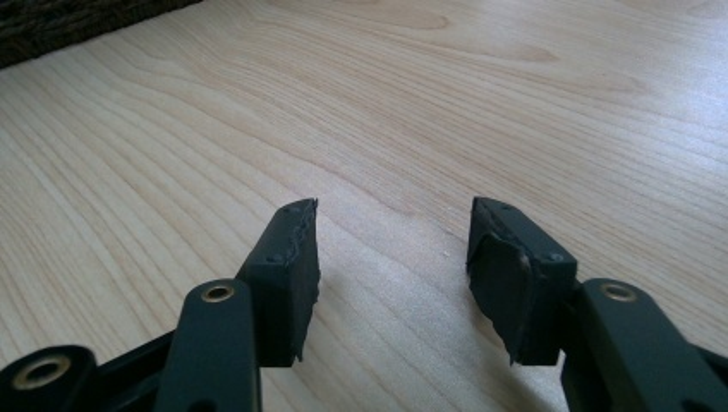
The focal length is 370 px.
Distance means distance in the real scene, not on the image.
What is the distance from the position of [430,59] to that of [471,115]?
0.04 m

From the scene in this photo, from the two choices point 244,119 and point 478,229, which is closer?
point 478,229

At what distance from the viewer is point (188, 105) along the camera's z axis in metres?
0.17

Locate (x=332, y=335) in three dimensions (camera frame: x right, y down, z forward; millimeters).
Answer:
(-9, 37, 106)

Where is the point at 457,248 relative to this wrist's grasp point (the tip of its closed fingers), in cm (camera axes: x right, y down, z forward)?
(2.0, 0.6, 0.2)

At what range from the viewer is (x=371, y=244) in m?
0.12

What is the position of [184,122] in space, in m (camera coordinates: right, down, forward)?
(-0.079, -0.037, 0.164)

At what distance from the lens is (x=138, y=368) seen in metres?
0.06

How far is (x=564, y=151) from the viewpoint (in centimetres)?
12.8

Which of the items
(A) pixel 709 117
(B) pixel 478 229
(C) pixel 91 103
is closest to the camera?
(B) pixel 478 229

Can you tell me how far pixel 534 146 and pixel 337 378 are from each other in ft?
0.33

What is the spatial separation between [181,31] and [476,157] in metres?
0.18

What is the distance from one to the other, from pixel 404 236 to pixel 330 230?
0.02 meters

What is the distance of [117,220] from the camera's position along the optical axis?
13.9 cm

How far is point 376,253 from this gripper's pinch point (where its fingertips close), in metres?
0.01

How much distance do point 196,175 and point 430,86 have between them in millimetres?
101

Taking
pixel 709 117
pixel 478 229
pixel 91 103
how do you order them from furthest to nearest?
pixel 91 103 → pixel 709 117 → pixel 478 229

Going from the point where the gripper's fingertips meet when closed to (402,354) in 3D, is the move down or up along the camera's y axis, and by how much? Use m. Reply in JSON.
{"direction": "down", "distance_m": 0.033}

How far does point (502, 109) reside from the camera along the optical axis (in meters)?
0.14

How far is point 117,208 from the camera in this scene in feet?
0.47

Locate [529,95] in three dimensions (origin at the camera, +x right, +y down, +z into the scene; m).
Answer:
(0.065, -0.043, 0.144)

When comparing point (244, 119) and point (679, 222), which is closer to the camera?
point (679, 222)

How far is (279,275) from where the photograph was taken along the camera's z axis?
6.9cm

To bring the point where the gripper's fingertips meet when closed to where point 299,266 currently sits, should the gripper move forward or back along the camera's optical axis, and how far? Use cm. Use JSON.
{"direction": "back", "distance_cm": 3.6}

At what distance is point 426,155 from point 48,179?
0.518 feet

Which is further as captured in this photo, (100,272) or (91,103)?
(91,103)

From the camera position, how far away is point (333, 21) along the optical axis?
0.19 m
